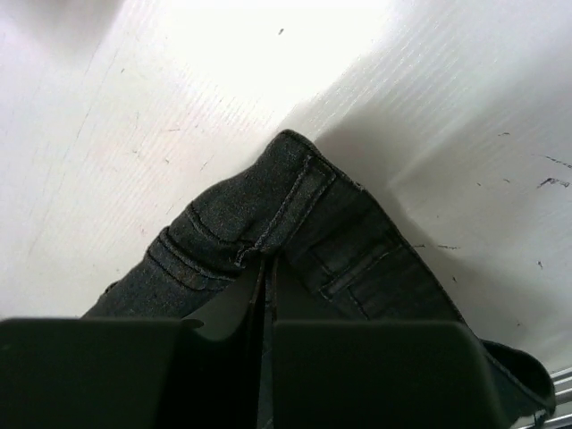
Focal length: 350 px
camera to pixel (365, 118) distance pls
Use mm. Its depth is about 208 mm.
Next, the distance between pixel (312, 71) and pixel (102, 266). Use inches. My estimate is 10.8 in.
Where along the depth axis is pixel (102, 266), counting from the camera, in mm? 341 mm.
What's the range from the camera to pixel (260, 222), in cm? The depth is 16.1 cm.
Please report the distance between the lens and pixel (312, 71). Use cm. The camera is 20.4 cm from pixel (312, 71).
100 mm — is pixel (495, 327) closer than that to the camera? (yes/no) no
